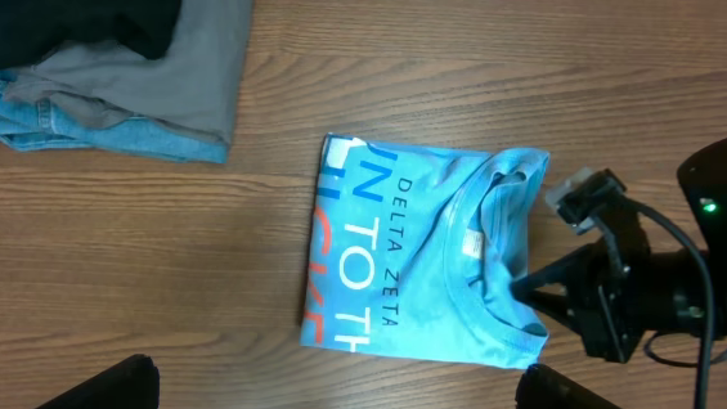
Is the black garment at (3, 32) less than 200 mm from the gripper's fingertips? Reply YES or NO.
NO
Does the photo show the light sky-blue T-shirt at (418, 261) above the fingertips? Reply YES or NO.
YES
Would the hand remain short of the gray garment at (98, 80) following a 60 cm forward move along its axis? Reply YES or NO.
NO
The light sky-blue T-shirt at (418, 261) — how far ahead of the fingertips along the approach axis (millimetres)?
about 268 mm
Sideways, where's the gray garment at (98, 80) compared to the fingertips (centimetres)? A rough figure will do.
20 cm to the left
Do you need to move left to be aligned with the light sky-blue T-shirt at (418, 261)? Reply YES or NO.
NO
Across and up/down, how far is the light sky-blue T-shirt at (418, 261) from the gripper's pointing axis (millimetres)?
72 mm to the right; 125 mm down
